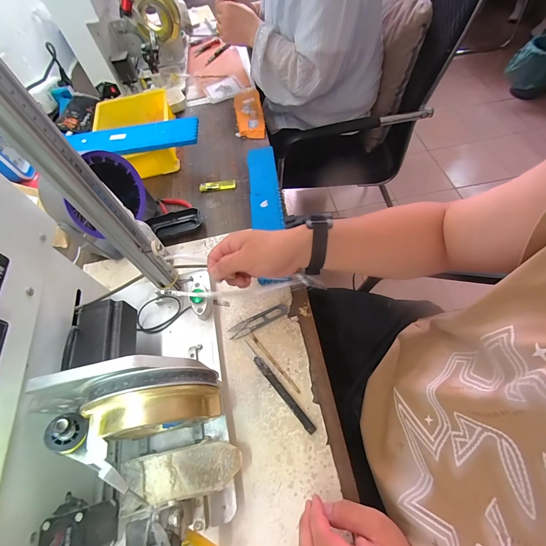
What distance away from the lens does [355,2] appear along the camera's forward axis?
1.910 ft

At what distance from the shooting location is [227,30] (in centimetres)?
69.8

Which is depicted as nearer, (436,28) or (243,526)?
(243,526)

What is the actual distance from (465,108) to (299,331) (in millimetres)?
1900

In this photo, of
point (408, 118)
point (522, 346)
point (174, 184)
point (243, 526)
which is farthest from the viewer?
point (408, 118)

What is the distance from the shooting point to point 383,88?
2.745ft

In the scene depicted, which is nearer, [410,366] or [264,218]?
[410,366]

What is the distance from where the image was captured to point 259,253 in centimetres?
36.1

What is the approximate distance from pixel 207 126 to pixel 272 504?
0.78 meters

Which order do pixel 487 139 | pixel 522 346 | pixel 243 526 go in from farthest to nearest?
pixel 487 139 > pixel 243 526 > pixel 522 346

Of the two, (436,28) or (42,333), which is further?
(436,28)

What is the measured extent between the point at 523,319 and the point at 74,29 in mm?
965

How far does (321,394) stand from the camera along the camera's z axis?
15.95 inches

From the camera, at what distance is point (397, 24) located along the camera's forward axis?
0.71m

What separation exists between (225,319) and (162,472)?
0.22 metres

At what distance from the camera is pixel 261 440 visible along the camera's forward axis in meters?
0.38

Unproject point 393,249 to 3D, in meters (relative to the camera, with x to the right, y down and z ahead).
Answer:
(0.169, -0.033, 0.397)

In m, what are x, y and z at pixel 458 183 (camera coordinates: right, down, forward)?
(0.962, -0.464, 1.466)

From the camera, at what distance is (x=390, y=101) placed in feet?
2.80

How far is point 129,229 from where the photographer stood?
1.132 feet

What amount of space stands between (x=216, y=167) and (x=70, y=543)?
2.093 ft

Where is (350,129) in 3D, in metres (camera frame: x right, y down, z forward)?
(0.220, -0.406, 0.801)

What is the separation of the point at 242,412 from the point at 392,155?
3.064ft
